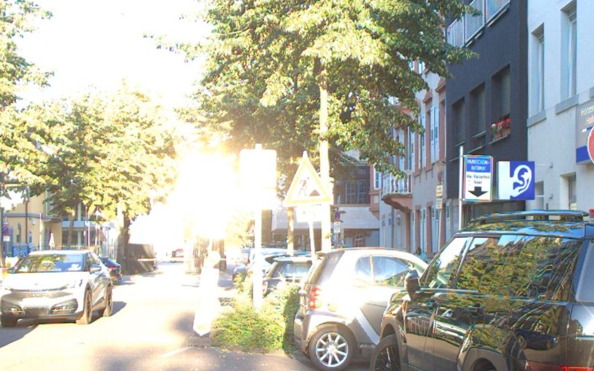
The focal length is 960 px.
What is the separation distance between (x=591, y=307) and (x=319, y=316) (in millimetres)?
7066

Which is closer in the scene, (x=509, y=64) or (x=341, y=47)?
(x=341, y=47)

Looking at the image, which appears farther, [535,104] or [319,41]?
[535,104]

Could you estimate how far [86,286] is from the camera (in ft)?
68.2

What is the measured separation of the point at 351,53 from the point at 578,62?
6.71m

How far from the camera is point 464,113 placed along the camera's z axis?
2998 centimetres

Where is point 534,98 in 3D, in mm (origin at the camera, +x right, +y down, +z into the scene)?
(5625, -1964, 22682)

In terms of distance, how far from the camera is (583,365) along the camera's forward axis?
5.34 meters

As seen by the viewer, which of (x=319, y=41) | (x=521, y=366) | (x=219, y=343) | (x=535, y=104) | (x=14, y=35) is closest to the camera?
(x=521, y=366)

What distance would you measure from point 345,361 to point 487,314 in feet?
18.7

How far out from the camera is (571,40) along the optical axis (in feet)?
67.3

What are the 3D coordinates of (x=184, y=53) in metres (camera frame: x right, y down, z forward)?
(-2.11, -2.34, 18.23)

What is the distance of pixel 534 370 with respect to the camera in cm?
560

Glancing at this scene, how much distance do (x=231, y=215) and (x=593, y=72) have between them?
7.61 meters

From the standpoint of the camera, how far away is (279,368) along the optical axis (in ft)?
41.3

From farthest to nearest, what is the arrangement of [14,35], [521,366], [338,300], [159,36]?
[14,35] → [159,36] → [338,300] → [521,366]

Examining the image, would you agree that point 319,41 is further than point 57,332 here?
No

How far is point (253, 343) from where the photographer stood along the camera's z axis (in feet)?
49.7

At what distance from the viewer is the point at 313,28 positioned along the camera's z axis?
668 inches

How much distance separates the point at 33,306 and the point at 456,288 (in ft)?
47.5

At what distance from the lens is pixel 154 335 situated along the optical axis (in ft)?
60.3

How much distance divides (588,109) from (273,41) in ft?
20.2

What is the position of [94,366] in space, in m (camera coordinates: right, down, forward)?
(-2.71, 2.31, 12.83)
